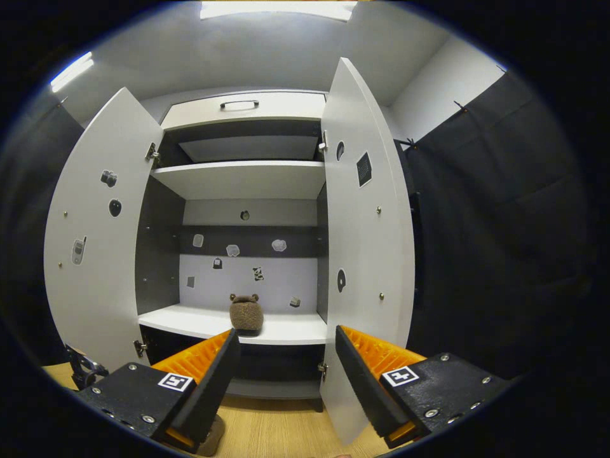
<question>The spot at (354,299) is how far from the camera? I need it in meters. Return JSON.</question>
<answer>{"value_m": 0.275}</answer>
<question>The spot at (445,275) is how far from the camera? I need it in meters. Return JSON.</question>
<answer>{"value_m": 0.839}</answer>
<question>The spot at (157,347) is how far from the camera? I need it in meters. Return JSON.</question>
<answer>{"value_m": 0.395}</answer>
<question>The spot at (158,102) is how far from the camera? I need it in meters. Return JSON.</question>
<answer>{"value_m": 1.579}</answer>
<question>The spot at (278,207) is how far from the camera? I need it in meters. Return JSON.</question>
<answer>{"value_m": 0.785}</answer>
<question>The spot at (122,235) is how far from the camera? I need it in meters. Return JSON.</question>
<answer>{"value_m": 0.333}</answer>
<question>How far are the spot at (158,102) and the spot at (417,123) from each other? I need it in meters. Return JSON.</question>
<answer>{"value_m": 3.147}</answer>
